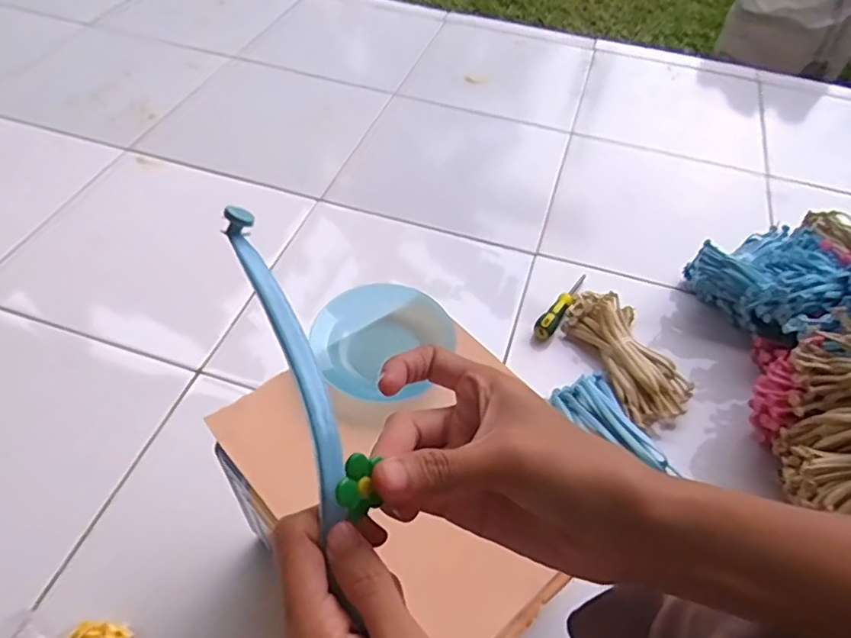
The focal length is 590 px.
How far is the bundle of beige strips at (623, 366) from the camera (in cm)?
85.4
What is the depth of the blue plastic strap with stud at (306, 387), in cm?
23.4
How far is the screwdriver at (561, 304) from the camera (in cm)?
92.0
